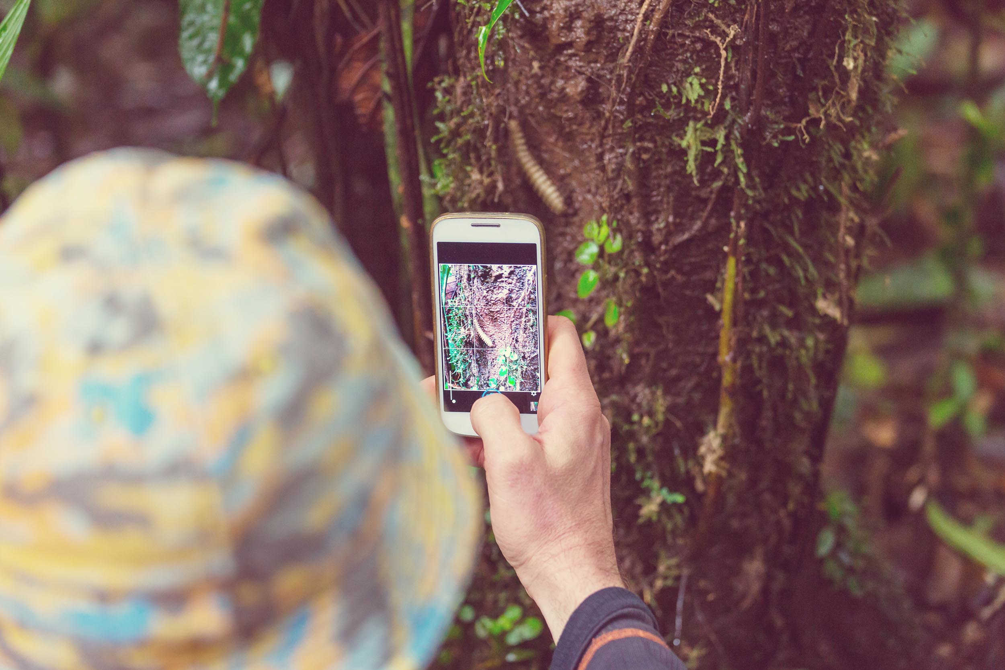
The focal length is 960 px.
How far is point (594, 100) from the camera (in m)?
0.586
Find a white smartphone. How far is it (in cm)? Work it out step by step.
Position in the image: (489, 314)
Opposite edges: (474, 434), (489, 215)
Size in the image = √((489 − 474)² + (434 − 215)²) = 220 px
Physical size ≈ 13.5 cm
Depth = focal length × physical size / size in the image = 960 × 13.5 / 220 = 58.9 cm
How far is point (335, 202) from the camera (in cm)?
74.8
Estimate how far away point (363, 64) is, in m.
0.675
